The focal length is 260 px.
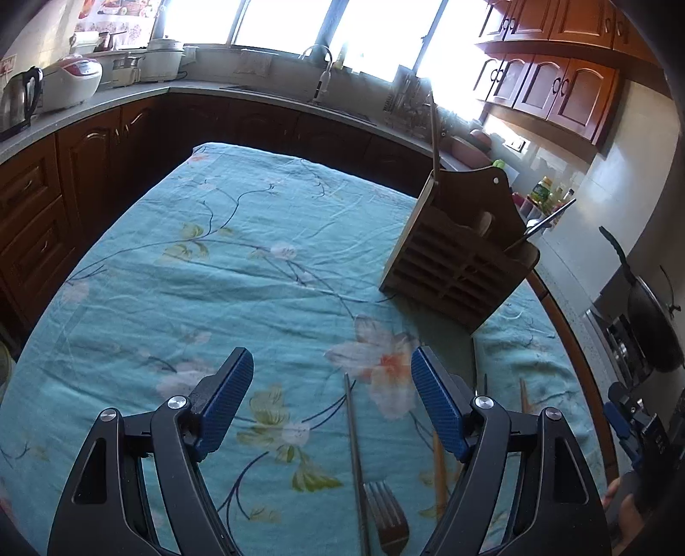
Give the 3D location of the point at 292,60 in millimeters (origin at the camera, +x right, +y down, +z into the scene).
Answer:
(-228, -1367, 1200)

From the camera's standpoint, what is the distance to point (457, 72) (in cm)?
130.5

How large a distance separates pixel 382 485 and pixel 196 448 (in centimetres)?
15.3

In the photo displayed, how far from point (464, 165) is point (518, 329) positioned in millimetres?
1313

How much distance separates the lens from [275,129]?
3.520ft

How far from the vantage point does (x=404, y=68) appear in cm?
116.0

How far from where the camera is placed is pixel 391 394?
208 millimetres

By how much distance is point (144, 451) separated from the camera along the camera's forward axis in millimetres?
58

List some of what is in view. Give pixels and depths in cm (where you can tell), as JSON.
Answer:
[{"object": "cloth", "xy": [240, 273], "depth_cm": 25.1}, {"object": "holder", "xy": [460, 261], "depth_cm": 25.2}, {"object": "wooden chopstick", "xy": [438, 475], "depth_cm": 15.8}, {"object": "fork", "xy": [387, 519]}, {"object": "metal chopstick", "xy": [355, 453], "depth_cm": 16.1}]

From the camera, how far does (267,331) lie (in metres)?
0.216

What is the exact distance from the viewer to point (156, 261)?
22.2cm

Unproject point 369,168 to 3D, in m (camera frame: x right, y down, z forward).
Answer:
(0.194, -0.550, 1.201)

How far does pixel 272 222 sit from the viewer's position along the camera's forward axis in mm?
332

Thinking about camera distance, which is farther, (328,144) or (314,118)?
(328,144)

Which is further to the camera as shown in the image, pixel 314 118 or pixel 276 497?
pixel 314 118

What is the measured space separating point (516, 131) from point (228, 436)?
1969 mm

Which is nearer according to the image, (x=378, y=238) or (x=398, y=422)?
(x=398, y=422)

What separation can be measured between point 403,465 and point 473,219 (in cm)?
26.5
